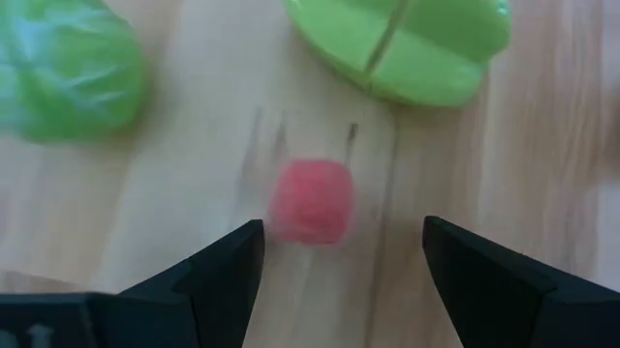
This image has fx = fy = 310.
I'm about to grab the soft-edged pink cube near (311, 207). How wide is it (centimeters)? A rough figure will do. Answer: approx. 3 cm
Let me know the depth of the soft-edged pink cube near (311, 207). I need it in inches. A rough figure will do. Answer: approx. 4 in
